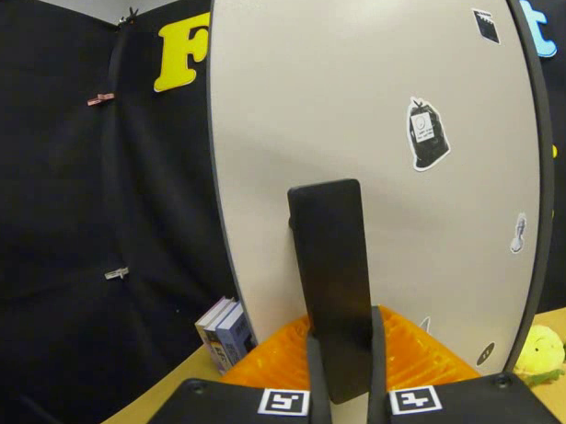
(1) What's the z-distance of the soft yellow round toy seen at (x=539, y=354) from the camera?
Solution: 40.3 centimeters
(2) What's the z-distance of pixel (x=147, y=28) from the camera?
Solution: 89.0 centimeters
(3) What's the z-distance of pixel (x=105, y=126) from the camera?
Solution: 97.6 centimeters
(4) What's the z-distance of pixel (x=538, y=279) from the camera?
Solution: 28.5 centimeters
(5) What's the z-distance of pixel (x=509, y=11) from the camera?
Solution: 21.0 centimeters
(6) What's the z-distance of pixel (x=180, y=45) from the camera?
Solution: 87.6 centimeters
